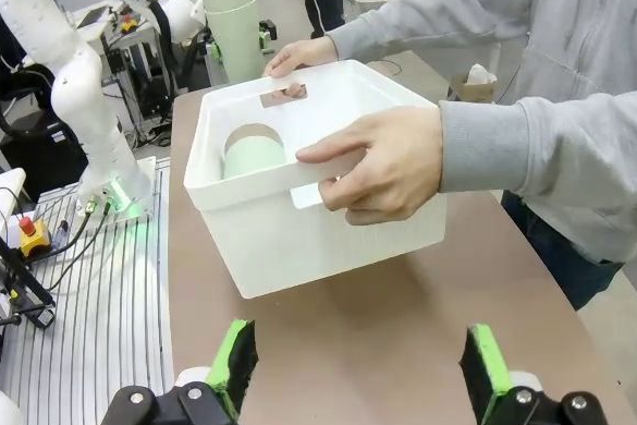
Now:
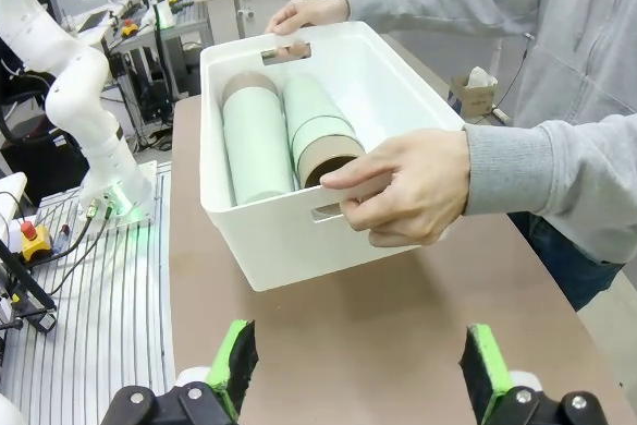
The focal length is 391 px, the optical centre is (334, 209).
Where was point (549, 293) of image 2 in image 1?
[548, 291]
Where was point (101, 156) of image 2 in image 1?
[101, 151]
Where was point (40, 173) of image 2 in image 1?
[39, 169]
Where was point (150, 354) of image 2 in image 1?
[149, 352]
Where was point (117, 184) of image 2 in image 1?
[115, 180]
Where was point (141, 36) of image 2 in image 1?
[140, 32]
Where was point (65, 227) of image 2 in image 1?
[64, 222]
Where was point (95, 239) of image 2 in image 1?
[93, 234]
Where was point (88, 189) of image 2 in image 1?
[87, 184]
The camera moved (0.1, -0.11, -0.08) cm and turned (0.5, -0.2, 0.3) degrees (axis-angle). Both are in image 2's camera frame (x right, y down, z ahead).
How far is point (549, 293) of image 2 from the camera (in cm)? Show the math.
Match in image 1: (548, 291)
Lens distortion: too large to triangulate
Depth by eye ≈ 54.5 cm
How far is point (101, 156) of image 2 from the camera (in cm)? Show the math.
Match in image 1: (101, 151)
Lens distortion: too large to triangulate
Depth by eye ≈ 81.6 cm
